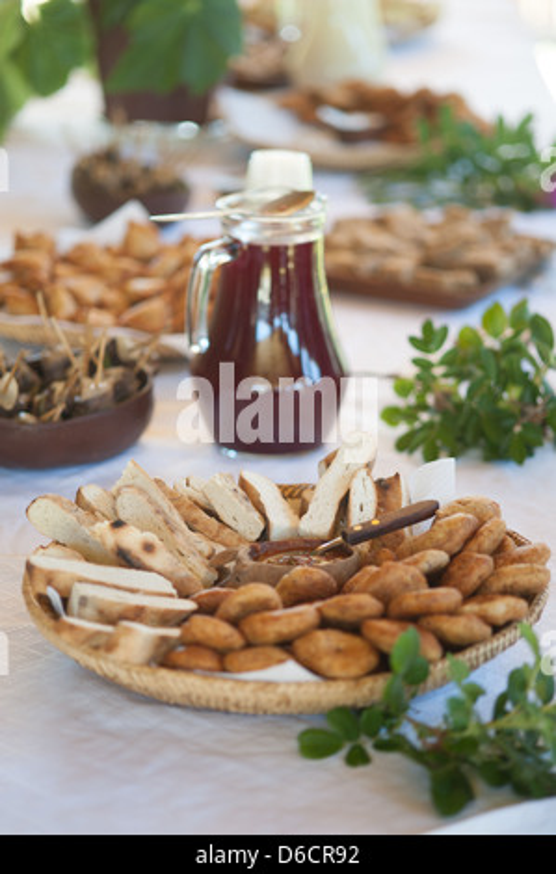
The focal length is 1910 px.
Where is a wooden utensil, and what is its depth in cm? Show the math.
Location: (263, 211)
Edges: (151, 220), (313, 199)
Apparent size = √((313 - 151)² + (220 - 199)²) = 163 px
Actual size ≈ 16.4 cm
Distance from the camera = focal length × actual size / apparent size = 1910 × 16.4 / 163 = 192.2 cm
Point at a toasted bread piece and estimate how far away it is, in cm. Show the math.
Location: (95, 575)
Edges: (26, 569), (175, 590)
Apparent size = √((175 - 26)² + (590 - 569)²) = 150 px
Actual size ≈ 12.1 cm
Distance from the camera = focal length × actual size / apparent size = 1910 × 12.1 / 150 = 154.1 cm
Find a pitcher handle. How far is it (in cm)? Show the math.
Location: (203, 289)
Edges: (190, 352), (218, 240)
Apparent size = √((218 - 190)² + (352 - 240)²) = 115 px
Actual size ≈ 11.8 cm
Distance from the camera = focal length × actual size / apparent size = 1910 × 11.8 / 115 = 196.0 cm
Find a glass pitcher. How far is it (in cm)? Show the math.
Location: (264, 330)
Edges: (259, 190), (272, 454)
Apparent size = √((272 - 259)² + (454 - 190)²) = 264 px
Actual size ≈ 27.2 cm
Distance from the camera = focal length × actual size / apparent size = 1910 × 27.2 / 264 = 196.8 cm
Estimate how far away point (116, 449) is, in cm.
198.8
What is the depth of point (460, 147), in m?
3.069
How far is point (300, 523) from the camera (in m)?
1.686
